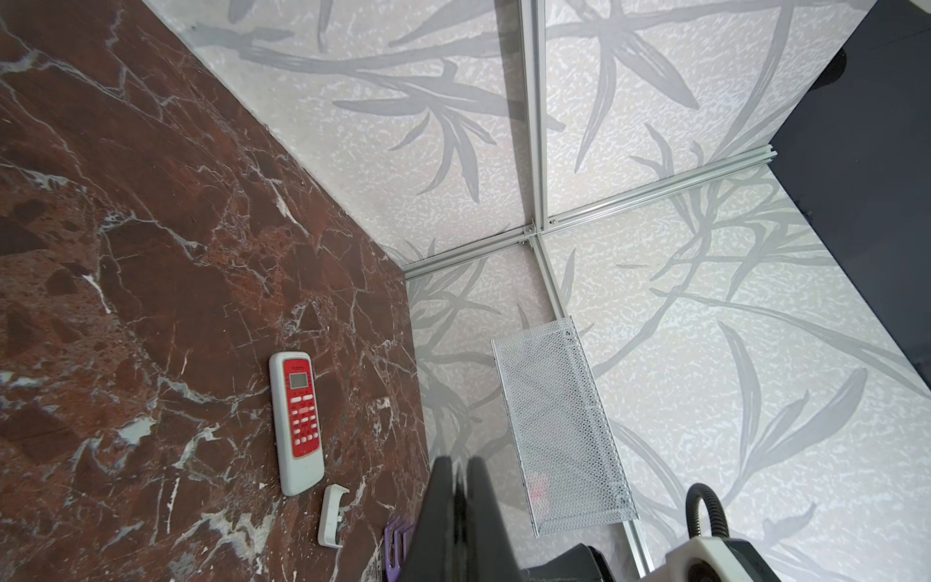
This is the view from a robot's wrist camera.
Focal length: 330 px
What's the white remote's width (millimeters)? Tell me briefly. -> It's about 46 millimetres across.
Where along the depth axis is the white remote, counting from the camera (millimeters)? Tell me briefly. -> The camera is 356 millimetres from the white remote.
